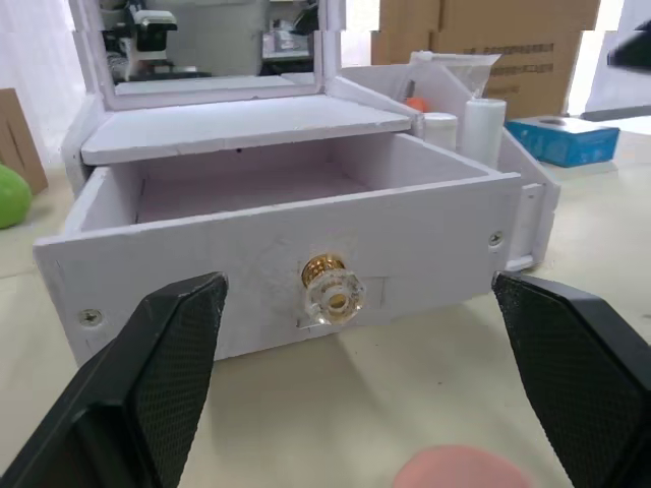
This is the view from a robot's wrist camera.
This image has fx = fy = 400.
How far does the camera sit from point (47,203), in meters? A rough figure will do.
Estimated at 0.48 m.
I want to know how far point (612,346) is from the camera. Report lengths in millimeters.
Looks like 63 mm.
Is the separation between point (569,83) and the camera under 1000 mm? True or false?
true
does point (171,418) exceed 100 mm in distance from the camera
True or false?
false
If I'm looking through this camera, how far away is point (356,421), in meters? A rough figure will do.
Roughly 0.18 m from the viewpoint.
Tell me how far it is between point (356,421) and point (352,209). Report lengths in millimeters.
It's about 109 mm.
